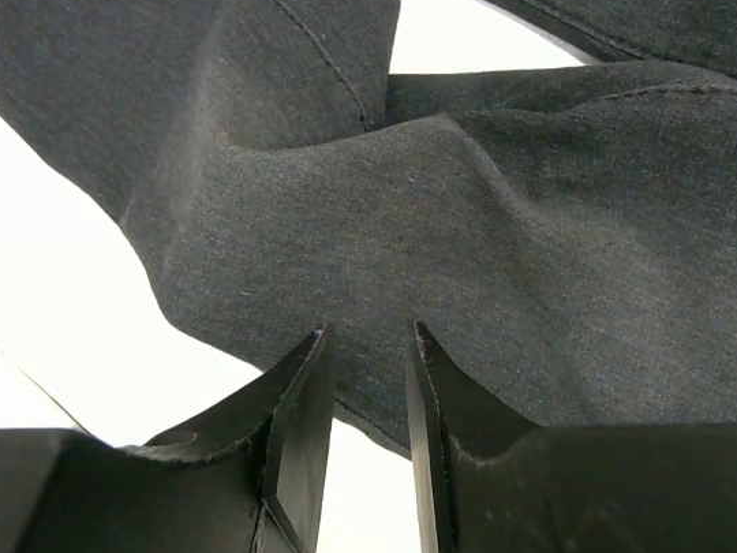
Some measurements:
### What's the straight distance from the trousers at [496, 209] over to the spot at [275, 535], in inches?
4.7 inches

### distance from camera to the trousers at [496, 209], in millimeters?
167 millimeters or so.

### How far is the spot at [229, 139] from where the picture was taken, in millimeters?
It's about 177 millimeters away.

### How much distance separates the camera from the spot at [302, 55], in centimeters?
Depth: 20.1 centimeters.

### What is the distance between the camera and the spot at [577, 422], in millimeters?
Looks like 173 millimeters.

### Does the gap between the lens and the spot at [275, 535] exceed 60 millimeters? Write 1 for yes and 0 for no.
1

